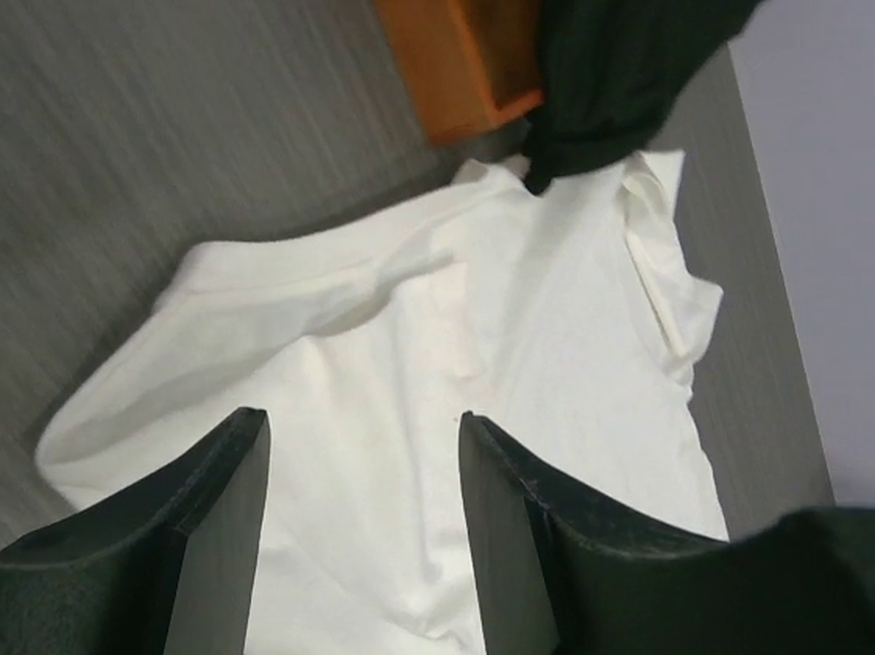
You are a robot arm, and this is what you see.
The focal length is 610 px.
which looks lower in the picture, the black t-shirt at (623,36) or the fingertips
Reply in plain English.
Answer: The fingertips are lower in the picture.
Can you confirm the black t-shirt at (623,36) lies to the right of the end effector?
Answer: Yep
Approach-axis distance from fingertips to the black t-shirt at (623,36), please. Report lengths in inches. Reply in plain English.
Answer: 9.9 inches from the fingertips.
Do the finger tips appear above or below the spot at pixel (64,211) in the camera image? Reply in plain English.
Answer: In the camera image, the finger tips are below the spot at pixel (64,211).
